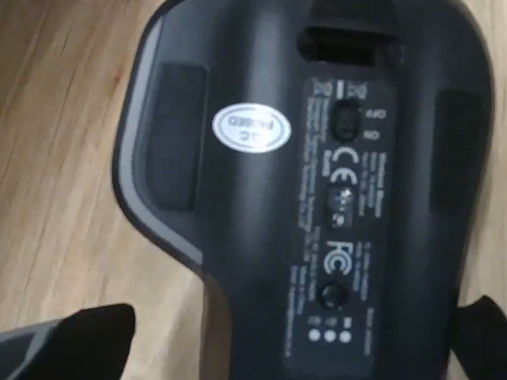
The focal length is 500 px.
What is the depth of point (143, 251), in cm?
15.3
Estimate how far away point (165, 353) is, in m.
0.143
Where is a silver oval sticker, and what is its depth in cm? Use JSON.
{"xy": [249, 129], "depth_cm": 10.2}
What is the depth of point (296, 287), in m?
0.101
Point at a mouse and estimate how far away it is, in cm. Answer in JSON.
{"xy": [304, 201], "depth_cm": 10.1}
